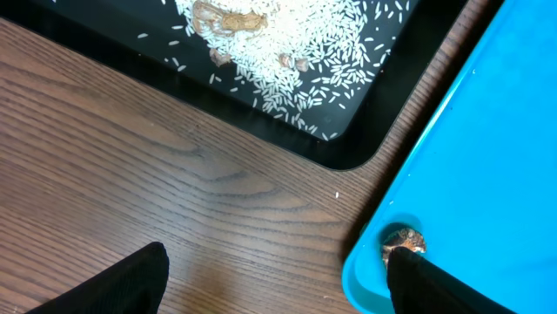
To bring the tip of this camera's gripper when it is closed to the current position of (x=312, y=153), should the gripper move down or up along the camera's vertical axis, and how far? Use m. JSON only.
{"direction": "up", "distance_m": 0.037}

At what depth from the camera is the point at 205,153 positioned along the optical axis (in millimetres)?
216

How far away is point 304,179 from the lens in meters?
0.226

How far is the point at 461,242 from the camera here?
251 millimetres

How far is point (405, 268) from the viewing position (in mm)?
84

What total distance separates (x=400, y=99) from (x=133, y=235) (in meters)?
0.229

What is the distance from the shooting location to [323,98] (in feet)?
0.676

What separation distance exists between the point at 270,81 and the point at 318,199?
0.101 meters

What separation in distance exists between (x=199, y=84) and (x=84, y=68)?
79 mm

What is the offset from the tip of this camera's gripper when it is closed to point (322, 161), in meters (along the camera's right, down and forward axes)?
(0.029, -0.032, 0.093)

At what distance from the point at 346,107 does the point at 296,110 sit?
0.037 m

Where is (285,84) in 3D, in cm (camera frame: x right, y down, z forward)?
(0.4, -5.3, 20.2)

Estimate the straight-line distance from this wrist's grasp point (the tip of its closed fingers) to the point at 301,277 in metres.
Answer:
0.178

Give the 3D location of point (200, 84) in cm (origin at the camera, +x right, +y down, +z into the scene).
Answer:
(-5.5, -5.2, 19.8)

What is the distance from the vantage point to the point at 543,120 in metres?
0.218

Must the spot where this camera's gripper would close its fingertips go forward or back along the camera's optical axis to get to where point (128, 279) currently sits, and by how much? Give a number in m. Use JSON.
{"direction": "back", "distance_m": 0.024}

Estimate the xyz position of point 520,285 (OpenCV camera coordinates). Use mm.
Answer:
(230, 121, 268)

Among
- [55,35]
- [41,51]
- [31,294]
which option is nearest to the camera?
[55,35]

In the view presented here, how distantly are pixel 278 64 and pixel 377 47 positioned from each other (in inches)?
2.74

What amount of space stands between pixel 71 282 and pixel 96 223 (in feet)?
0.222

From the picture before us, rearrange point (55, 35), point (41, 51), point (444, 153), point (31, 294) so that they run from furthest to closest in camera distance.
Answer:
point (31, 294)
point (444, 153)
point (41, 51)
point (55, 35)

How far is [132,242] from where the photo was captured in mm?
237

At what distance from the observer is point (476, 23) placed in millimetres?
195

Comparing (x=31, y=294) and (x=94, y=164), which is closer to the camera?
(x=94, y=164)

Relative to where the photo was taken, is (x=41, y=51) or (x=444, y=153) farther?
(x=444, y=153)

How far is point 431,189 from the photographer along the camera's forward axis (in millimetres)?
233
